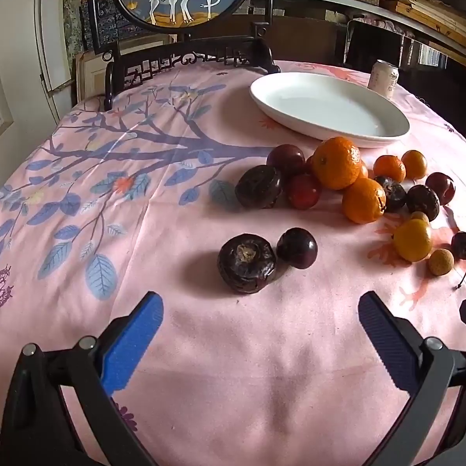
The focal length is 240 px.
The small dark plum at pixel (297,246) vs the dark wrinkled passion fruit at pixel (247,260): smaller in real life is the small dark plum.
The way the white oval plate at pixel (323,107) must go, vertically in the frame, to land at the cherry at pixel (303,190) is down.
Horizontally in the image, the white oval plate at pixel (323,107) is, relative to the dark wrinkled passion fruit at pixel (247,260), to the right.
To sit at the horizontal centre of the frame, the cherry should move left.
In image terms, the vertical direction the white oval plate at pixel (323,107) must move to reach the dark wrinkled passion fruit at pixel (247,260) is down.
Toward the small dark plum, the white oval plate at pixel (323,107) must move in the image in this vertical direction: down.
